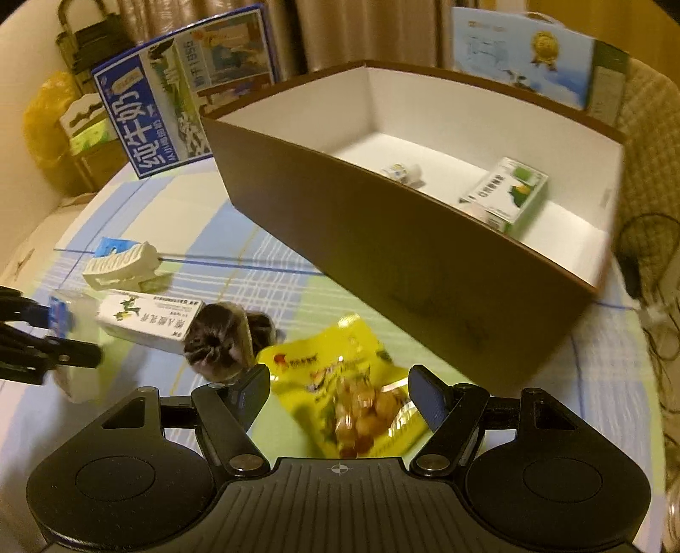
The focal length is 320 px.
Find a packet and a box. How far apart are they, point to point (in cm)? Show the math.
Packet: pixel (338, 381), depth ≈ 19.2 cm
Box: pixel (301, 150), depth ≈ 17.3 cm
Offset across the image ≈ 14.0 cm
Depth offset = 19.2 - 17.3 = 1.9 cm
Distance = √(offset across the image² + depth offset²) = √(14.0² + 1.9²) = 14.1 cm
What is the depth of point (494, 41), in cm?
31.8
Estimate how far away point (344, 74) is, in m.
0.35
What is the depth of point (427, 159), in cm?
37.0
